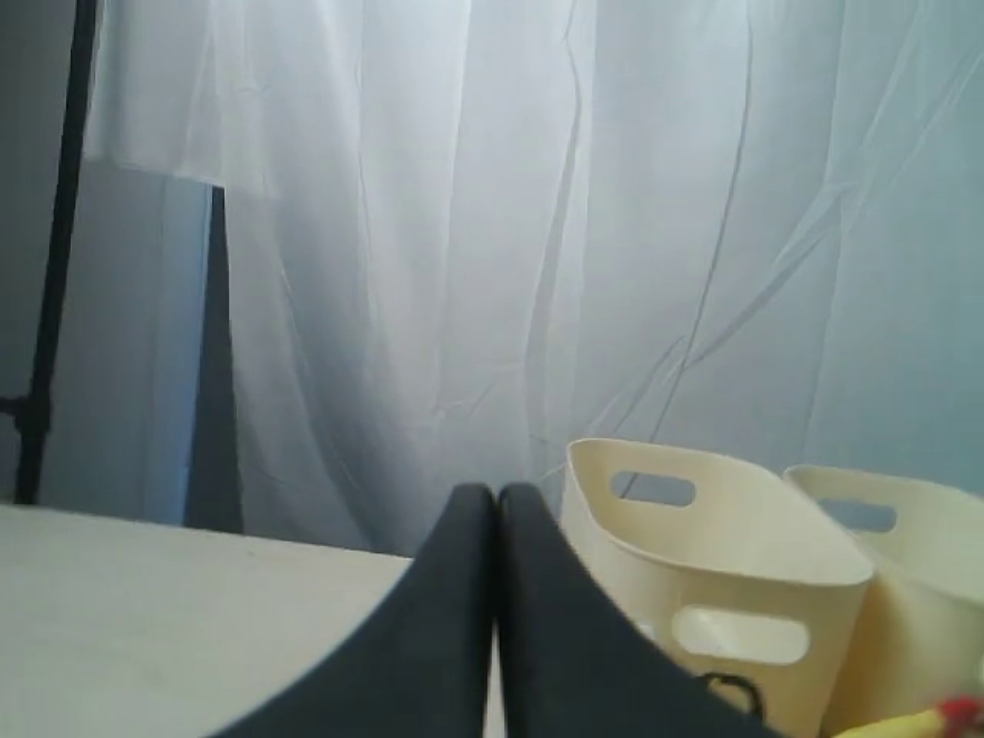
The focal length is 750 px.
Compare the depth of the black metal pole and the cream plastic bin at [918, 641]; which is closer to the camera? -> Going with the cream plastic bin.
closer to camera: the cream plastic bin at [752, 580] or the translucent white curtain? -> That would be the cream plastic bin.
